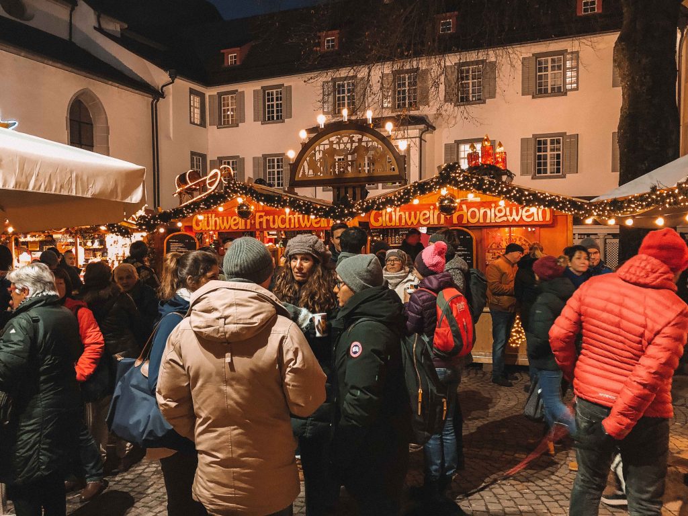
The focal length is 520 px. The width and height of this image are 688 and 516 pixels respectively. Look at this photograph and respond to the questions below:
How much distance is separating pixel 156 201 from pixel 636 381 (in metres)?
23.9

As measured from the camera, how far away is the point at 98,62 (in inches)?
884

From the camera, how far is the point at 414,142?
20516 millimetres

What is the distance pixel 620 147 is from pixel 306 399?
318 inches

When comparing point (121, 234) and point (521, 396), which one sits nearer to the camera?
point (521, 396)

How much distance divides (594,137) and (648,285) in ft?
69.6

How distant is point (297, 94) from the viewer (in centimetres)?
2591

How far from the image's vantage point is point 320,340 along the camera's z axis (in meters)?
3.10

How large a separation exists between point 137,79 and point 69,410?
79.8 feet

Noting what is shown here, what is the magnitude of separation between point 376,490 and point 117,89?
2385 cm

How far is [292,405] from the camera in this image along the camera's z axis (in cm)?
226

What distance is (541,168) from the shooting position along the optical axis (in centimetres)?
2250

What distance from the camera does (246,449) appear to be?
2.24m

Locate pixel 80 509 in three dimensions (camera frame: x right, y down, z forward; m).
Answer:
(-1.94, 1.86, 3.82)

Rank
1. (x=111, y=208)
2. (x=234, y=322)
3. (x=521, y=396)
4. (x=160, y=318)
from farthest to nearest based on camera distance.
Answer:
(x=521, y=396) > (x=111, y=208) > (x=160, y=318) > (x=234, y=322)

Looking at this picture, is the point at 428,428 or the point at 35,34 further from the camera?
the point at 35,34

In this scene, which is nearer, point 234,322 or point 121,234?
point 234,322

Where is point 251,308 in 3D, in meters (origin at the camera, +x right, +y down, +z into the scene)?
(-0.37, 0.20, 2.10)

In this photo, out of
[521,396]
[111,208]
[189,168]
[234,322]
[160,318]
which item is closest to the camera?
[234,322]

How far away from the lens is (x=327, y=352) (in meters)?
3.12

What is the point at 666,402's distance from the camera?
282 centimetres

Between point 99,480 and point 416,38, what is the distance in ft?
30.5

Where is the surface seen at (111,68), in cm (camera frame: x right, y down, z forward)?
(-1024, -835, 2280)
